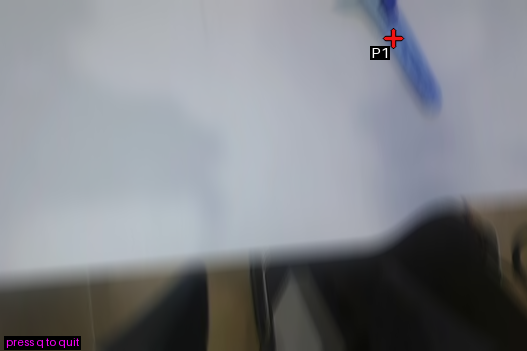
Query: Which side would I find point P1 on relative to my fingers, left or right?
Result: right
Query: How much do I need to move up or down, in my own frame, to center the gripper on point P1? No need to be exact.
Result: up by 6 centimetres
